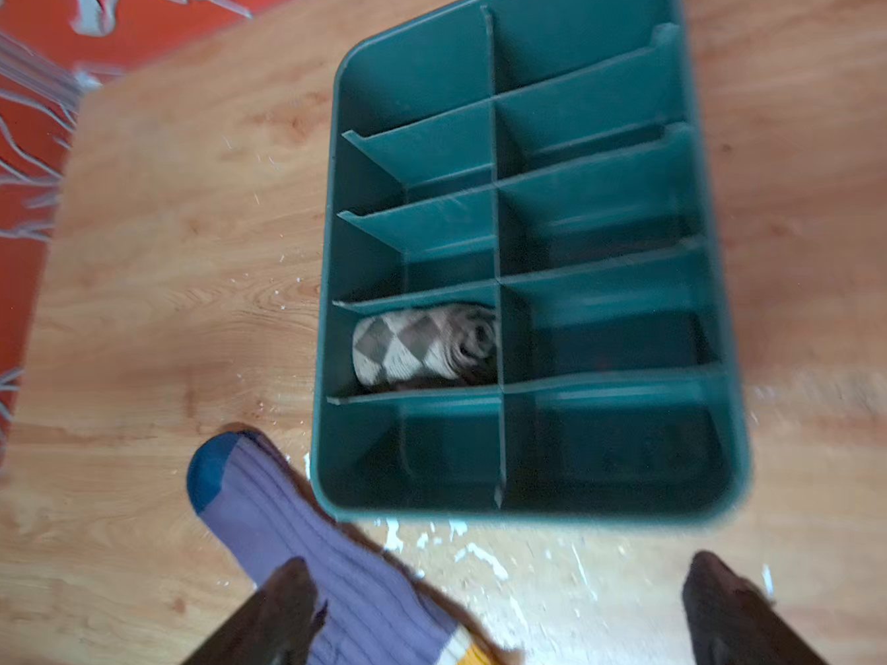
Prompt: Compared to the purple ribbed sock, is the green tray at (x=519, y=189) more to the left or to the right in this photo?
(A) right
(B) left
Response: A

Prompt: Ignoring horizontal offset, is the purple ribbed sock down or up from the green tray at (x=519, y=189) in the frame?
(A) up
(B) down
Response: B

